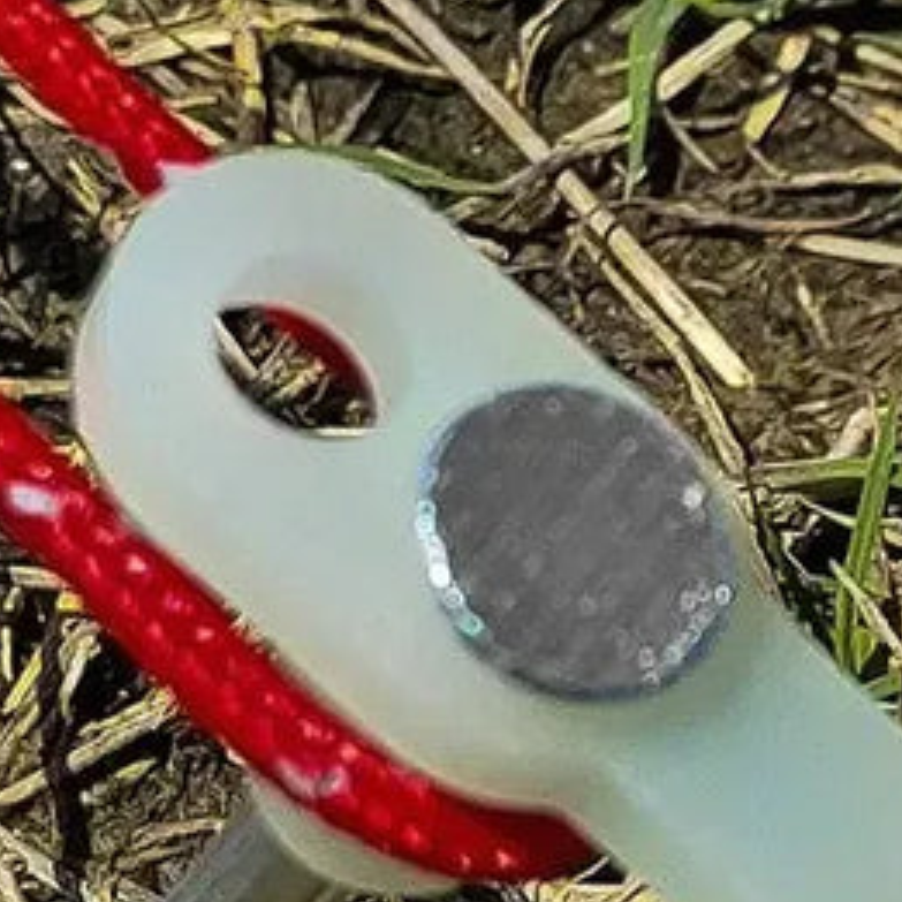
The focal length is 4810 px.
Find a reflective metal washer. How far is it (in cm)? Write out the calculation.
Position in the image: (575, 540)
Opposite edges: (451, 423), (696, 661)
Span in pixels = sqrt((696 - 451)**2 + (661 - 423)**2) = 342 px
Actual span ~ 2.0 cm
Depth = focal length * actual span / span in pixels = 4810 * 2.0 / 342 = 28.1 cm
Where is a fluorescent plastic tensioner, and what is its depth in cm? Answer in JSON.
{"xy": [457, 658], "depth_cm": 28.3}
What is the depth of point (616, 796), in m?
0.288
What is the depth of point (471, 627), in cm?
28.2
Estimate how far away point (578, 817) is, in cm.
29.1
